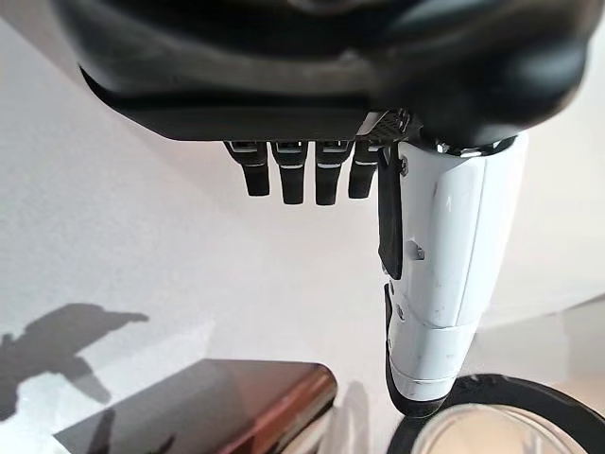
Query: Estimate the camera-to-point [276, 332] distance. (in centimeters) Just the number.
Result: 80.1
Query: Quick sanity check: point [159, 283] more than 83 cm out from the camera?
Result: nope
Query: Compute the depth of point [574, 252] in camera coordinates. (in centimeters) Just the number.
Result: 137.4
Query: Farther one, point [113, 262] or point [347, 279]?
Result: point [347, 279]
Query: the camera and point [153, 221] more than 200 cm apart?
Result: nope
